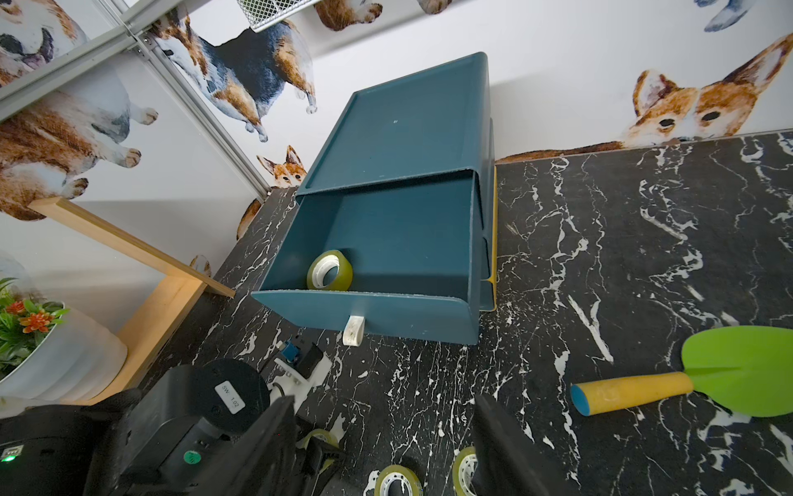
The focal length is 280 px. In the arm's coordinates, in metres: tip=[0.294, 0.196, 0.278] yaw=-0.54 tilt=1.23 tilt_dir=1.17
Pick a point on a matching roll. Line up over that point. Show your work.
Matching roll: pixel (328, 271)
Where the gripper would land: (482, 486)
Gap right in the image ≈ -0.110 m
Gap up in the image ≈ 0.165 m
Image right, in the arm's axes = (cos(yaw), sin(yaw)) = (cos(-0.54), sin(-0.54)) = (0.858, -0.514)
Image up, in the arm's axes = (-sin(yaw), cos(yaw)) = (0.514, 0.858)
Move = gap right × image right + gap up × image up = -0.110 × (0.858, -0.514) + 0.165 × (0.514, 0.858) = (-0.010, 0.198) m
Target = tip + move = (0.294, 0.196) + (-0.010, 0.198) = (0.284, 0.394) m
Length of the move = √((-0.010)² + 0.198²) = 0.198 m
Lined up before the move (within 0.02 m)? 0.198 ≥ 0.02, so no
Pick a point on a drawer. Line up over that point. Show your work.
Drawer: pixel (386, 318)
Where the gripper would land: (482, 486)
Gap right in the image ≈ -0.031 m
Gap up in the image ≈ 0.081 m
Image right, in the arm's axes = (cos(yaw), sin(yaw)) = (cos(-0.54), sin(-0.54)) = (0.858, -0.514)
Image up, in the arm's axes = (-sin(yaw), cos(yaw)) = (0.514, 0.858)
Move = gap right × image right + gap up × image up = -0.031 × (0.858, -0.514) + 0.081 × (0.514, 0.858) = (0.015, 0.085) m
Target = tip + move = (0.294, 0.196) + (0.015, 0.085) = (0.309, 0.281) m
Length of the move = √(0.015² + 0.085²) = 0.086 m
Lined up before the move (within 0.02 m)? 0.086 ≥ 0.02, so no
